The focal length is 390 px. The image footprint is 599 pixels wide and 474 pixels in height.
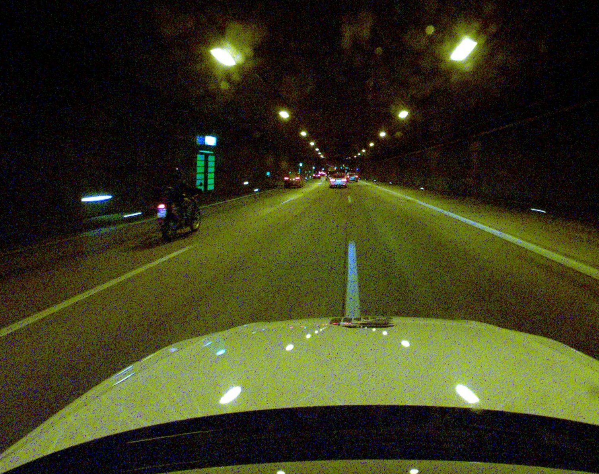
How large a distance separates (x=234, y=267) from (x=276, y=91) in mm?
11820

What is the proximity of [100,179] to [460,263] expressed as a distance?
12738mm

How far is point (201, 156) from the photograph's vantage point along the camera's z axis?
24020 millimetres

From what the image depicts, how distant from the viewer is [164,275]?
6.59 metres

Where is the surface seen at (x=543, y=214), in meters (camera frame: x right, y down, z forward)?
(8.07, -0.64, 11.81)

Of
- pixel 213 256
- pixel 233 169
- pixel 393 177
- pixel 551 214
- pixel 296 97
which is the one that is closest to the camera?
pixel 213 256

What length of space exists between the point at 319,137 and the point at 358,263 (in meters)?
33.3

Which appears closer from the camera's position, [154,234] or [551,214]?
[154,234]

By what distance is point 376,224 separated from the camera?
36.2 feet

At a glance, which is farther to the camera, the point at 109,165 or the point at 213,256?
the point at 109,165

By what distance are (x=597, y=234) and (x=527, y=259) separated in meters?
3.45

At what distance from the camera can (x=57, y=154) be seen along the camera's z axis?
12.3m

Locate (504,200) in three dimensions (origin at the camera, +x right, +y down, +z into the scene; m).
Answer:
(9.33, -1.55, 16.44)

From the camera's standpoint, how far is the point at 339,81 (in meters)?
14.1

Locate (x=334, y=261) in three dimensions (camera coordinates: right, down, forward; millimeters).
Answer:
(615, 406, 6706)

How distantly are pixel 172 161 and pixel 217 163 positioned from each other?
22.1 feet

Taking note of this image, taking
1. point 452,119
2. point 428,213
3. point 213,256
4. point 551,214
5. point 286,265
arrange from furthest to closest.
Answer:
1. point 452,119
2. point 428,213
3. point 551,214
4. point 213,256
5. point 286,265

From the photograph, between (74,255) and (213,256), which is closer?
(213,256)

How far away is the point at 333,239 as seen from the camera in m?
8.83

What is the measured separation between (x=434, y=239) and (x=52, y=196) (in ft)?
35.7

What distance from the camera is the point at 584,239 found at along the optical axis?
7.57 metres

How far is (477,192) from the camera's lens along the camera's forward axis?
2103 centimetres

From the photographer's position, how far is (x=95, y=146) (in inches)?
545
